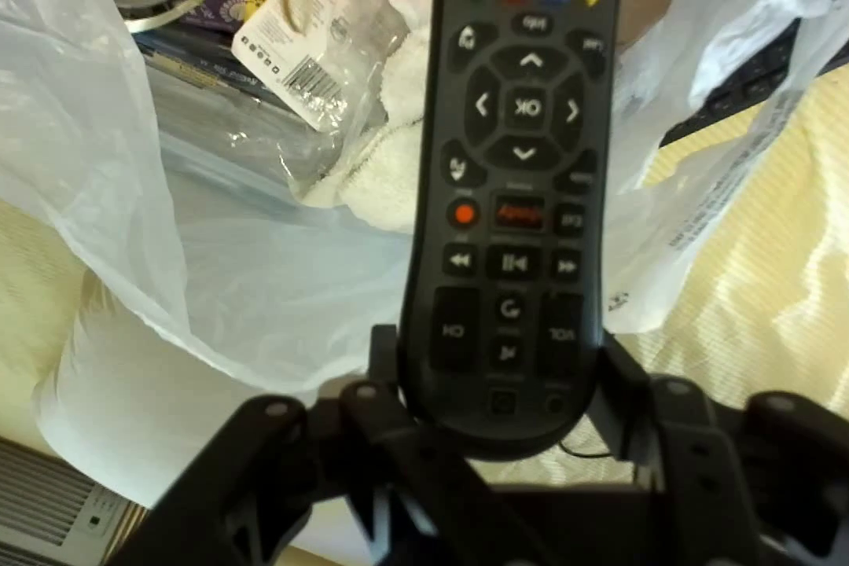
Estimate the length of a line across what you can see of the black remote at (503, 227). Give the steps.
Actual size ≈ 4.3 cm
Opposite edges: (416, 223), (601, 232)
Size in pixels = √((601 − 416)² + (232 − 223)²) = 185 px
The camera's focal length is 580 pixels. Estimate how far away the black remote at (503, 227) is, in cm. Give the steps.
Distance from the camera = focal length × actual size ÷ size in pixels = 580 × 4.3 ÷ 185 = 13.5 cm
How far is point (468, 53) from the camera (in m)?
0.133
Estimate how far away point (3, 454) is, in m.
1.029
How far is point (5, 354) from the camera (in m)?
0.821
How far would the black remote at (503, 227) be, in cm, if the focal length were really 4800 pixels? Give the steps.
Distance from the camera = focal length × actual size ÷ size in pixels = 4800 × 4.3 ÷ 185 = 111.6 cm
